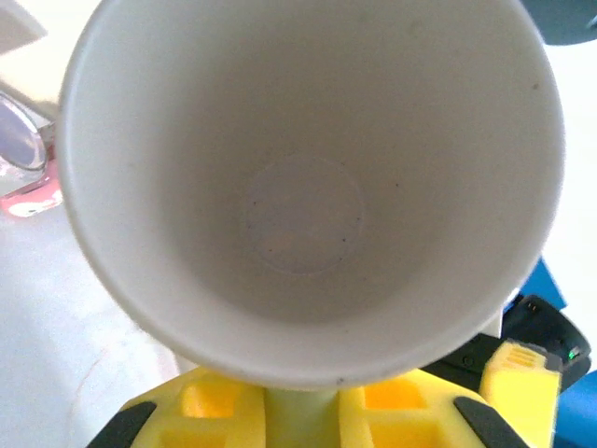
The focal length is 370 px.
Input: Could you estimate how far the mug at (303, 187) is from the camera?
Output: 0.137 m
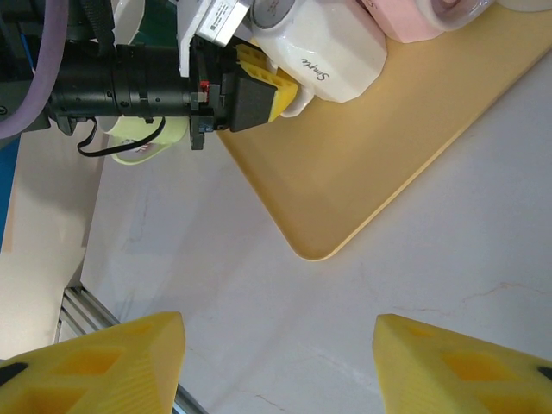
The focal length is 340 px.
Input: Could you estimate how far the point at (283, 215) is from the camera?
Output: 0.364 m
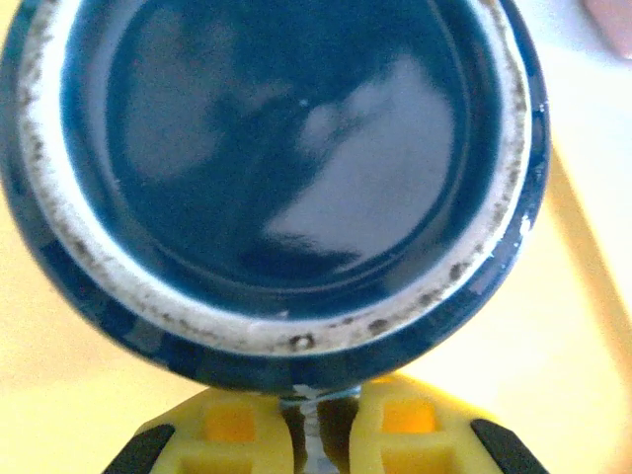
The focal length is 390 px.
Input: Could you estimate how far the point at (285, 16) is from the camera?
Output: 0.061 m
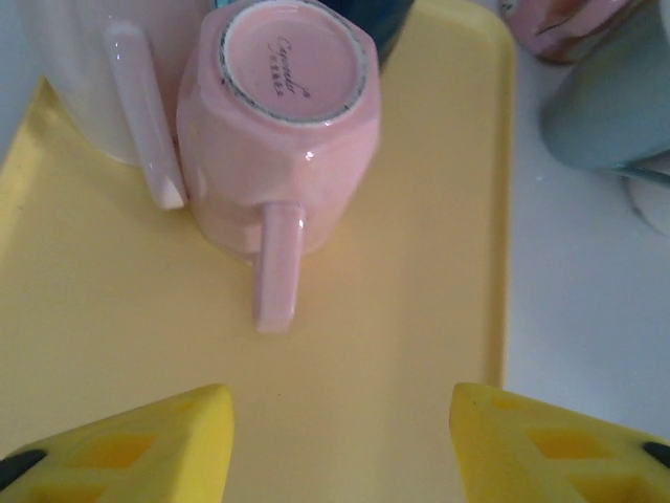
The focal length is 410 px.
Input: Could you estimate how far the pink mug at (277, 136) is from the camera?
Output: 0.123 m
